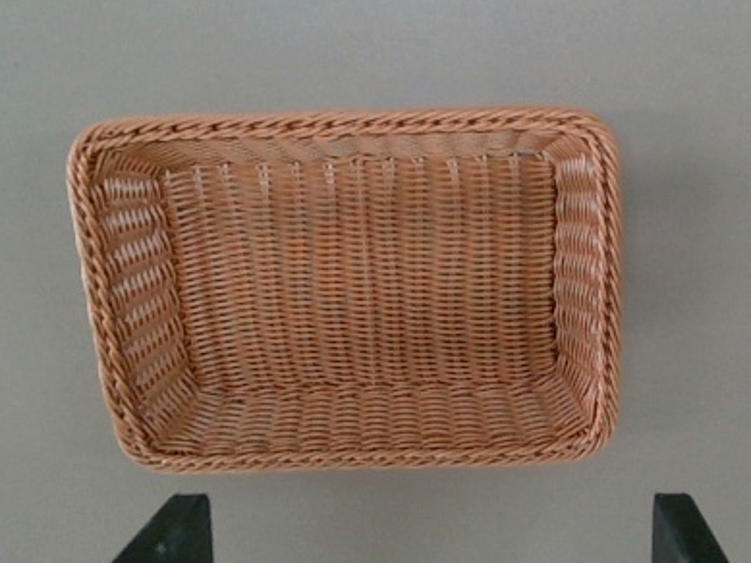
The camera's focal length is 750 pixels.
Left or right: which way must the jaws travel to line up with the brown basket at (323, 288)?

left

How far in front of the tool tip does the brown basket sit along the gripper's axis, ignoring sideways offset?

about 37.5cm

